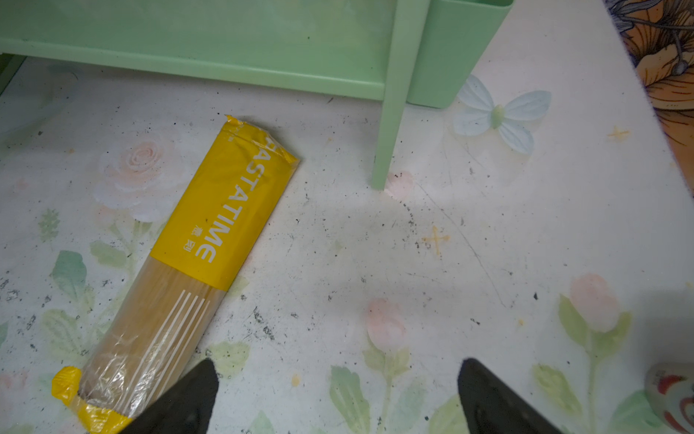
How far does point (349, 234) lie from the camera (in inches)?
9.65

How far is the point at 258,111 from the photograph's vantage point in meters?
0.294

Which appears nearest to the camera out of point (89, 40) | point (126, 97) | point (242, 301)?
point (89, 40)

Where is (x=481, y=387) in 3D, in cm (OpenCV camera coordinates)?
(4.2, 5.1, 7.8)

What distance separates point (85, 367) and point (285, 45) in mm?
263

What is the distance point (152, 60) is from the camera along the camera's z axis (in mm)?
151

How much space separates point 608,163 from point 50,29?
477 millimetres

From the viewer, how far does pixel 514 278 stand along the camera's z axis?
0.761 ft

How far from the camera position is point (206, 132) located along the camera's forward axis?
0.935 feet

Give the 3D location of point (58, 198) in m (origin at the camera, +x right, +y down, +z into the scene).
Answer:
(-0.314, -0.019, 0.259)

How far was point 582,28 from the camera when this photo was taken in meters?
0.334

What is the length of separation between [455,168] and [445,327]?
0.149 metres

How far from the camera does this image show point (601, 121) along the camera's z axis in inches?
11.37

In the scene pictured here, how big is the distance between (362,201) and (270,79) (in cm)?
13.7

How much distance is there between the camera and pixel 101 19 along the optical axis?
0.160 meters

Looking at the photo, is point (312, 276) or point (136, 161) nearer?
point (312, 276)

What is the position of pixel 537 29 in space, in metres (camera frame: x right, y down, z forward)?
(0.236, -0.217, 0.333)

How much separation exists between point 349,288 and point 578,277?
0.209 metres

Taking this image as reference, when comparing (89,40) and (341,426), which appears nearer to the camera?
(89,40)

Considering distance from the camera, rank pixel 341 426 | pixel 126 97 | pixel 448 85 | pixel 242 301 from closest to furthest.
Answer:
pixel 341 426 → pixel 242 301 → pixel 448 85 → pixel 126 97

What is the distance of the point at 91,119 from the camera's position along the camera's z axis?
0.961 ft

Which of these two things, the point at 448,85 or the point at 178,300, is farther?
the point at 448,85

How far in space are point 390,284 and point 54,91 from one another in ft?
1.521
